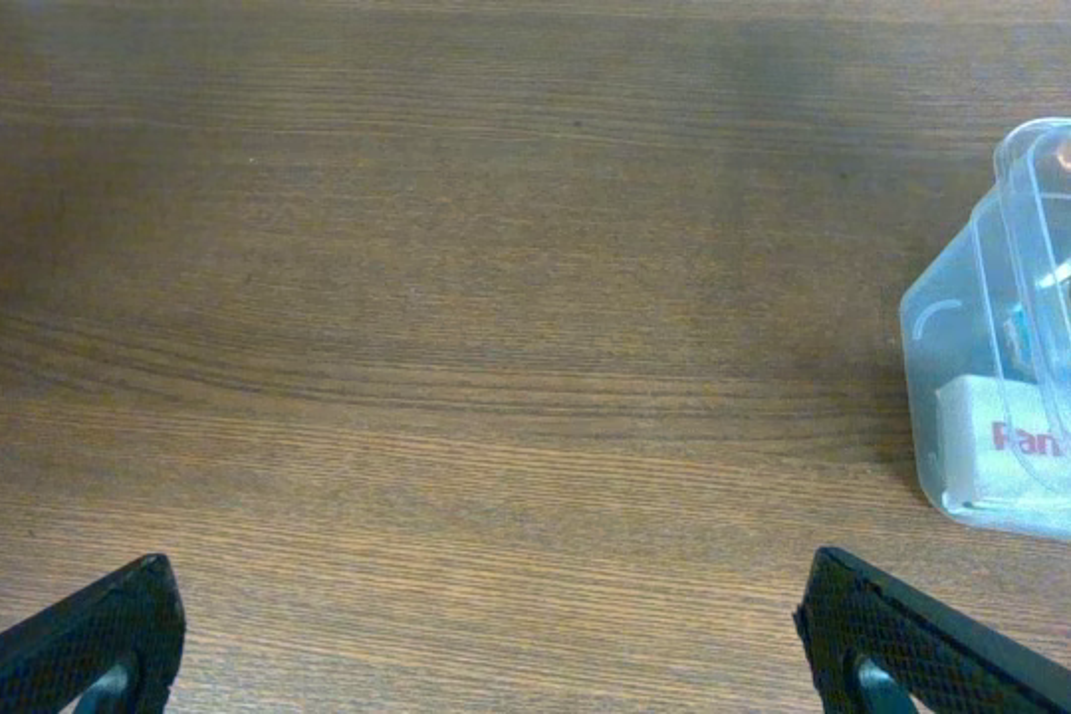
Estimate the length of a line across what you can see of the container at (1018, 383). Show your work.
Physical size ≈ 15.6 cm
Edges: (1015, 129), (1015, 530)
Apparent size = 530 − 129 = 401 px
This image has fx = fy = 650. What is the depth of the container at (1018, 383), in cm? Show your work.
Distance from the camera = focal length × physical size ÷ apparent size = 650 × 15.6 ÷ 401 = 25.3 cm
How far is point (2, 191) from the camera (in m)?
0.39
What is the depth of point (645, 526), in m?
0.28
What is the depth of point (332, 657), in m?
0.26
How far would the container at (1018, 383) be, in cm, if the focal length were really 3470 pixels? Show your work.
Distance from the camera = focal length × physical size ÷ apparent size = 3470 × 15.6 ÷ 401 = 135.0 cm
